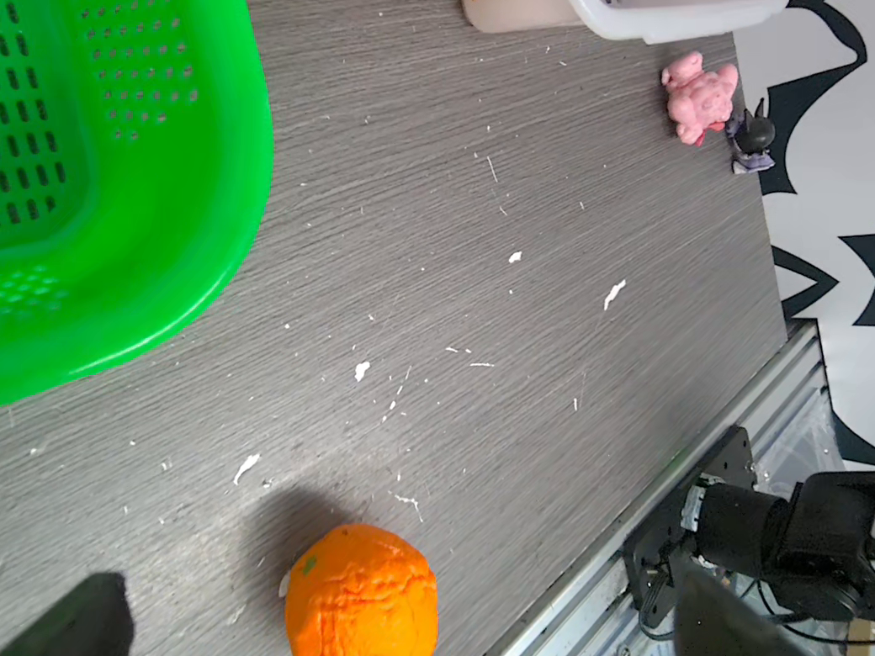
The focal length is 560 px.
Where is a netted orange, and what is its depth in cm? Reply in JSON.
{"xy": [363, 589], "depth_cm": 23.8}
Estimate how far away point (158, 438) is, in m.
0.247
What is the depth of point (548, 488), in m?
0.390
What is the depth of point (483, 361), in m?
0.359
